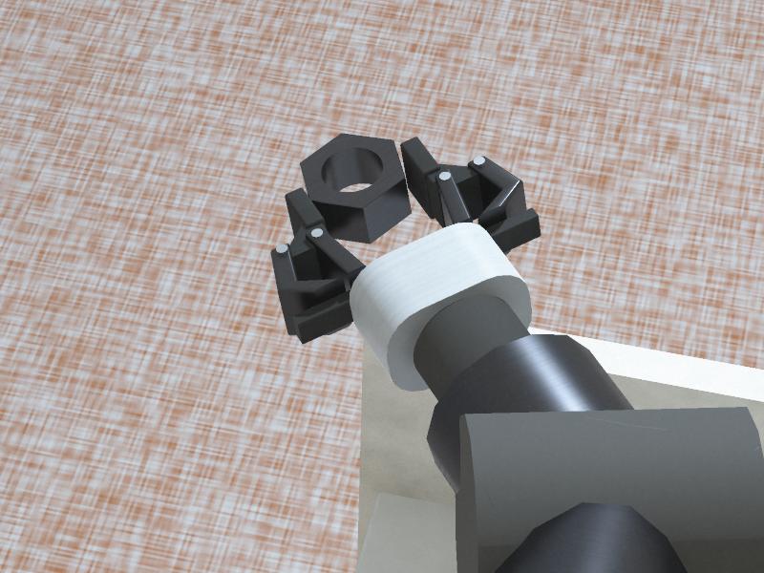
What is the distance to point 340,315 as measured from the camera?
3.216 ft

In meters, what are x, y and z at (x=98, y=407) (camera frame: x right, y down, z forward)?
(-0.239, 0.102, 2.190)

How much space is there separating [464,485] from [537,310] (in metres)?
1.39

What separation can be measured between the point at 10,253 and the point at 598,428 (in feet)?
4.91

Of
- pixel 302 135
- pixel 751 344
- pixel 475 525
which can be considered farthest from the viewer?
pixel 302 135

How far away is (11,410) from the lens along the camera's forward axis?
2.19 metres

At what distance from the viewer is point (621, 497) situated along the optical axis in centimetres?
85.4

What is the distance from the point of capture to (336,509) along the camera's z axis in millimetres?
2120

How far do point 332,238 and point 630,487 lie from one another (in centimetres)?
18.8

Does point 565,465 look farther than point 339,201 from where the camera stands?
No

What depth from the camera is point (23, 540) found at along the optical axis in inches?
82.32

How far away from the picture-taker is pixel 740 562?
2.797 feet

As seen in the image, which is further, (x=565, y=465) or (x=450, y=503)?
(x=450, y=503)

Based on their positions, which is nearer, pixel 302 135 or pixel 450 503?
pixel 450 503

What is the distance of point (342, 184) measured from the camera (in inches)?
40.95

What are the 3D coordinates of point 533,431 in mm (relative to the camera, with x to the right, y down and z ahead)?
(51, 49, 872)

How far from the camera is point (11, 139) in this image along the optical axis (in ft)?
7.92

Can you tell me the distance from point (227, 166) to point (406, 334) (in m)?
1.46

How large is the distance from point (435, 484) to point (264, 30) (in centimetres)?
127.7

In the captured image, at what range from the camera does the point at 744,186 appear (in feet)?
7.85

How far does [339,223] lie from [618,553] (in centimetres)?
23.5

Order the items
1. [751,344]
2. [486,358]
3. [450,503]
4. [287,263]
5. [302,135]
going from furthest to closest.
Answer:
[302,135]
[751,344]
[450,503]
[287,263]
[486,358]

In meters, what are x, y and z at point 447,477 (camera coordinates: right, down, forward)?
(0.023, 0.068, 0.928)
